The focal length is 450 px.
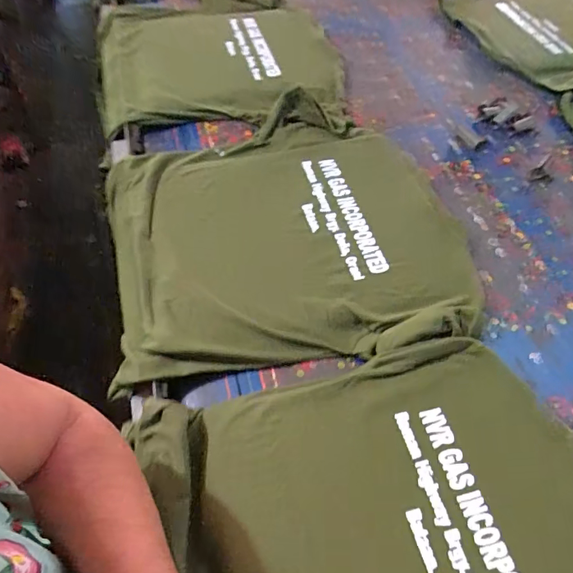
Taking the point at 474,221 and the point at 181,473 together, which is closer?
the point at 181,473

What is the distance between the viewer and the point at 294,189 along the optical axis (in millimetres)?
803

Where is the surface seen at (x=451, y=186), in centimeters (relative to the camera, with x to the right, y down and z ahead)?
(29.2, -17.0, 83.5)

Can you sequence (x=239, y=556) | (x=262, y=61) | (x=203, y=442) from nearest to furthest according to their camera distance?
(x=239, y=556)
(x=203, y=442)
(x=262, y=61)

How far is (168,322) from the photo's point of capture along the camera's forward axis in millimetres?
599

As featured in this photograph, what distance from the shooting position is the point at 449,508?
46.2cm

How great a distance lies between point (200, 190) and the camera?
81.1 cm

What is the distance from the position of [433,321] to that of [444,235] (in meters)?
0.195

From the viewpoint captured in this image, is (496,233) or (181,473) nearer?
(181,473)

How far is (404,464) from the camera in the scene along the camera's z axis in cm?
49.1

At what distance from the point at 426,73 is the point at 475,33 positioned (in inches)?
11.07

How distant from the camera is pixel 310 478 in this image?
485mm

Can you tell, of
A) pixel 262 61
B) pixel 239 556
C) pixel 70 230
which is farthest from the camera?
pixel 70 230

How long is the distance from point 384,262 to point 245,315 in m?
0.230

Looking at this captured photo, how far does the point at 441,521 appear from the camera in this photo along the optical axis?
1.488ft

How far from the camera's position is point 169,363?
1.853ft

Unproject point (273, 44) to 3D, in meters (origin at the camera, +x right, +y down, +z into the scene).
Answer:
(-0.030, -0.515, 1.059)

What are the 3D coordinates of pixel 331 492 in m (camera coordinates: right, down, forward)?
(0.051, 0.233, 0.477)

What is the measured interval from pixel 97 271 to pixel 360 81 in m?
0.781

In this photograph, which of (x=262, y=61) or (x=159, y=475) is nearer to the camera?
(x=159, y=475)

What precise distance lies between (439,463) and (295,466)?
0.166 m

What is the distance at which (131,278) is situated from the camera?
0.685 m

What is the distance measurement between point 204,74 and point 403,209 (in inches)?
21.68
